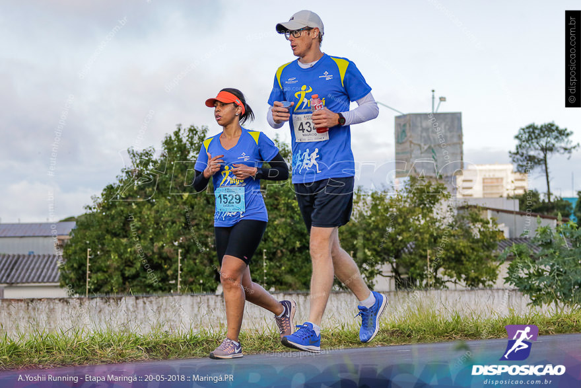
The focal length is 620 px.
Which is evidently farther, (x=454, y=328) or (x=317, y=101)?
(x=454, y=328)

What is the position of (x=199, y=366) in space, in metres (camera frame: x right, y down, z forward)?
(-0.60, 1.14, 4.09)

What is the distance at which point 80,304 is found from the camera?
12242 millimetres

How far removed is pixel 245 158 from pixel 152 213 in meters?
22.1

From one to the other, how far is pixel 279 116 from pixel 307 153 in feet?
1.08

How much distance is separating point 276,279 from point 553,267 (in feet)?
57.6

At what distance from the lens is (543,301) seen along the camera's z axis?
8.89 m

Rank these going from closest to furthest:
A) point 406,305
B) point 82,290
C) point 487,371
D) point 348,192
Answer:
point 487,371 → point 348,192 → point 406,305 → point 82,290

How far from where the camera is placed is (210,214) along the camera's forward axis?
25.8 m

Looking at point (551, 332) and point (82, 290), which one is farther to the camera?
point (82, 290)

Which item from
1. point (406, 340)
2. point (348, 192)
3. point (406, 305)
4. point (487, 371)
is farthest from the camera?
point (406, 305)

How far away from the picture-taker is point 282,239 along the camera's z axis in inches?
1017

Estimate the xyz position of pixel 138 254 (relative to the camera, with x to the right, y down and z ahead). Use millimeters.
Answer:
(-6377, 2545, 25984)

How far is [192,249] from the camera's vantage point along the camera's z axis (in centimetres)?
2616

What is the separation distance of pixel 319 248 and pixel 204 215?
21.5m

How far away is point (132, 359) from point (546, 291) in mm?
6555

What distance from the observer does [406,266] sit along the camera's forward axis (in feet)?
91.6

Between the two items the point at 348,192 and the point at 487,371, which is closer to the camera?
the point at 487,371

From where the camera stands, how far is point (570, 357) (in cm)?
390

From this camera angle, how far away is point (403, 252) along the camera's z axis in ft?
93.1

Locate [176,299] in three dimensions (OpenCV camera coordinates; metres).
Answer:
(-2.36, 2.19, 12.86)

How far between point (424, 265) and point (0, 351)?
77.8 ft

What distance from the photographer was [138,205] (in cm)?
2819
